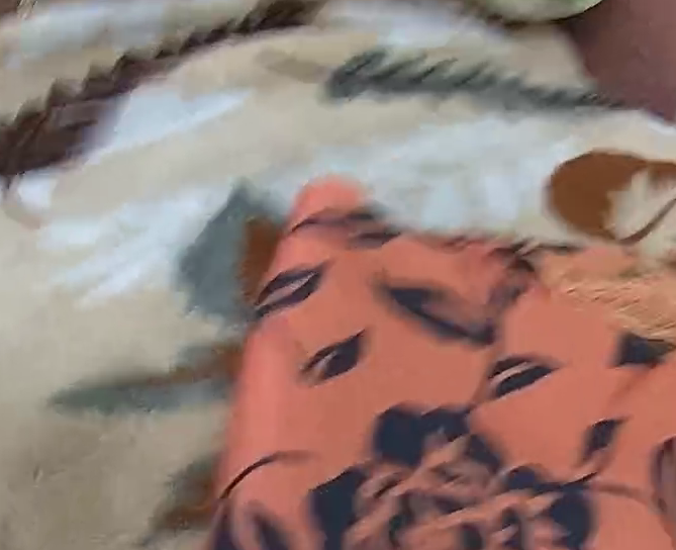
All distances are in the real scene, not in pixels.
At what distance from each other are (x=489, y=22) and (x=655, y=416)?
27.7 cm

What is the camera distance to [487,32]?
1.168 ft

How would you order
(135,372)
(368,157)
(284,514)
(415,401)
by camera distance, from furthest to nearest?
(368,157) > (135,372) > (415,401) > (284,514)

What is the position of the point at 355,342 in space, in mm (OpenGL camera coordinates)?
(4, -17, -161)

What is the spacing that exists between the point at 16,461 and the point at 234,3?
25.9cm

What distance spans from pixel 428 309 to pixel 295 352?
1.71 inches

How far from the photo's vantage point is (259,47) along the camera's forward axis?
307 mm

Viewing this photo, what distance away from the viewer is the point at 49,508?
0.141 m

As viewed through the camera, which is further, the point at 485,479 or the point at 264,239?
the point at 264,239

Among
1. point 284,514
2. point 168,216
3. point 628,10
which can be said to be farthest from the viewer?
point 628,10

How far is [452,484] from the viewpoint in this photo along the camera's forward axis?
13.7 cm

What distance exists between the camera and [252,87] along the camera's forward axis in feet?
0.949

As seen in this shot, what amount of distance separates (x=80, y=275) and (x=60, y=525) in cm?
9.1

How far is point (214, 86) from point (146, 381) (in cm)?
16.6

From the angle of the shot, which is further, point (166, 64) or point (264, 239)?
point (166, 64)

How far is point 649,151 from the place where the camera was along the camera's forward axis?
1.098ft

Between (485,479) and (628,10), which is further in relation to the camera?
(628,10)

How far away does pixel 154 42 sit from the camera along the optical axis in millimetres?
304

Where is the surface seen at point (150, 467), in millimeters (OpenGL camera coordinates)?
(-51, -49, -154)

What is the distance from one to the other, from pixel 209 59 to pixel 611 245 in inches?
8.32

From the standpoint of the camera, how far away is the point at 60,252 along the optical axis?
0.689 feet

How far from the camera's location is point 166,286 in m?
0.201

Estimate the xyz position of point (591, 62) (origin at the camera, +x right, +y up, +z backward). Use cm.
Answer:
(18.3, 16.9, -42.4)
